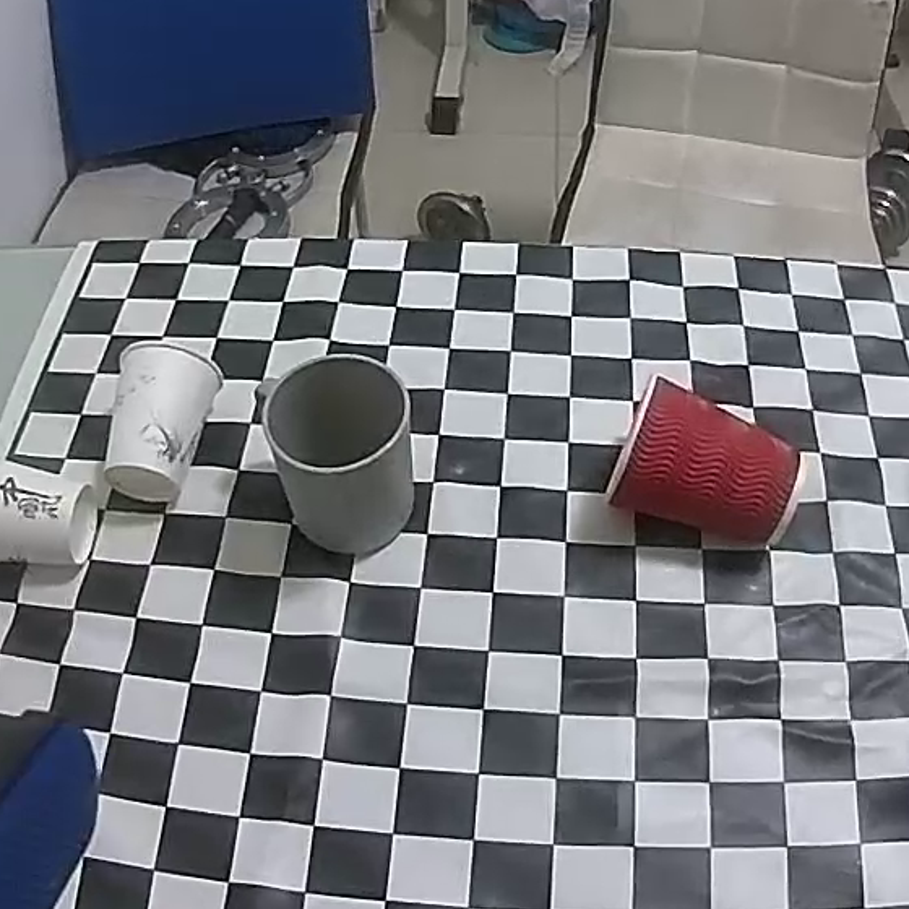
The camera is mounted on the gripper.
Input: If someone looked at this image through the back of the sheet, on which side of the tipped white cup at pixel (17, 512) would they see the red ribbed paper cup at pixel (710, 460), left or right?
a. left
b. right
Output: a
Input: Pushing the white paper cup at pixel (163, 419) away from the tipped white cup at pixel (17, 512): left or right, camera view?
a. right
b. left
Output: a
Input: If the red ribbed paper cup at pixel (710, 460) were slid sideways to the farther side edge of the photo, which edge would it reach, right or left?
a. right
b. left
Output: b
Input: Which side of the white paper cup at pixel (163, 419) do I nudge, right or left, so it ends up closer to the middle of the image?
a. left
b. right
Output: a
